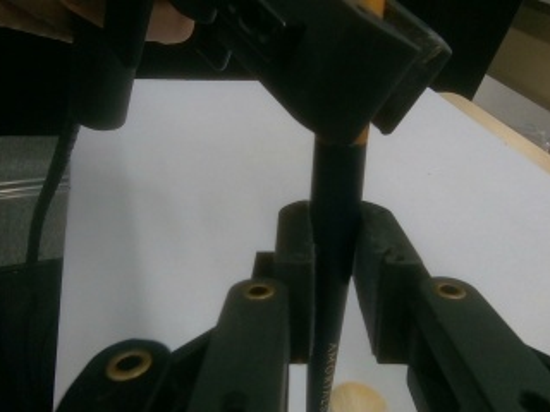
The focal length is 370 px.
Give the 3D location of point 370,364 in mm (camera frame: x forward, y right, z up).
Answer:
(216, 56, -94)

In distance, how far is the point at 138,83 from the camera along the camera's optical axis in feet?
1.487

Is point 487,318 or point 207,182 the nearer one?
point 487,318

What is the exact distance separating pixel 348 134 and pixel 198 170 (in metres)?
0.289

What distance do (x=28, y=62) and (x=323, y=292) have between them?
137.2 cm

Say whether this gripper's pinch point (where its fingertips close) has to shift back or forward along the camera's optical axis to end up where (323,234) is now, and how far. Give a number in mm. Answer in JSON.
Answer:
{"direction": "back", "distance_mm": 29}

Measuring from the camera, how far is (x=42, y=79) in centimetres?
119.4

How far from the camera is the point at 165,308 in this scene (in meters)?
0.231

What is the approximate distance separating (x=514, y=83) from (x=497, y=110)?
1.295 feet

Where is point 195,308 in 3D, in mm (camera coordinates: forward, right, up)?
(233, -49, -63)

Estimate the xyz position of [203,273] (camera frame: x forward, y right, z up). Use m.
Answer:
(0.254, -0.047, -0.046)

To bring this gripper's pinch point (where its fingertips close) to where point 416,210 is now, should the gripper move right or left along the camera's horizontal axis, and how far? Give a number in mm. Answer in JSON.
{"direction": "right", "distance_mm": 114}

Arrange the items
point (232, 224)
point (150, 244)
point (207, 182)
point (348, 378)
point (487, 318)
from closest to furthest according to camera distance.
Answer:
point (487, 318) → point (348, 378) → point (150, 244) → point (232, 224) → point (207, 182)

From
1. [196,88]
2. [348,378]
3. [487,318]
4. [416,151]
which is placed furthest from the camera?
[196,88]

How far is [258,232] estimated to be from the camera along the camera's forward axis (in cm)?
28.9

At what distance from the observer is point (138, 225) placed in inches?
11.00

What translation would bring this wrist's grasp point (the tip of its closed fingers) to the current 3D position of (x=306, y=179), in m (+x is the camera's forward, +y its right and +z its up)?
(0.239, 0.015, 0.031)

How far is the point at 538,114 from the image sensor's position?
1.745 meters

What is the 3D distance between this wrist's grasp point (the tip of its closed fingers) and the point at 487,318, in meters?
0.060

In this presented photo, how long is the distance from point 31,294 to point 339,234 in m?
0.343

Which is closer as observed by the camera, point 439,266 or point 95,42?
point 95,42

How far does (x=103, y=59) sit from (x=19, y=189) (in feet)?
4.492

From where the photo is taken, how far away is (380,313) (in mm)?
71

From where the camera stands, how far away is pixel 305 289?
70 millimetres

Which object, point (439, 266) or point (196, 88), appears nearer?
point (439, 266)

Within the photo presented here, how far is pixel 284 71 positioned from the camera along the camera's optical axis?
0.209ft

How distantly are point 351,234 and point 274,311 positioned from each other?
0.030m
